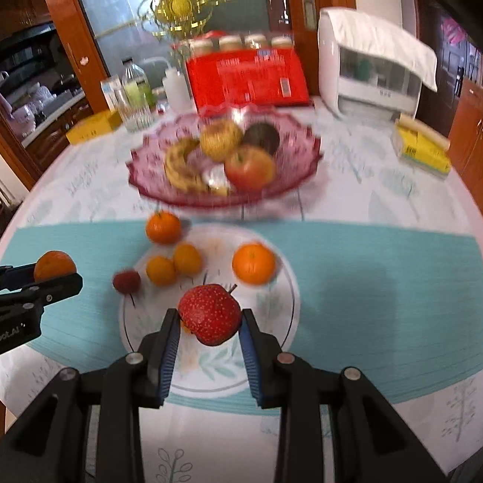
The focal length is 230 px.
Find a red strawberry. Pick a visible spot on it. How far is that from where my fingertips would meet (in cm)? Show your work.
Where the fingertips would meet: pixel (210, 318), depth: about 12.9 cm
Red strawberry: pixel (210, 314), depth: about 10.5 cm
Forward = object depth - fingertip depth = 10.5 - 12.9 = -2.4 cm
Right of the fingertips: about -0.1 cm
Down from the fingertips: about -0.9 cm
Straight-line distance = sqrt(forward^2 + right^2 + down^2) = sqrt((-2.4)^2 + (-0.1)^2 + (-0.9)^2) = 2.6 cm
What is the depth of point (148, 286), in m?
0.27
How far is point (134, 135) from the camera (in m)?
0.51
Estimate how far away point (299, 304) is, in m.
0.22
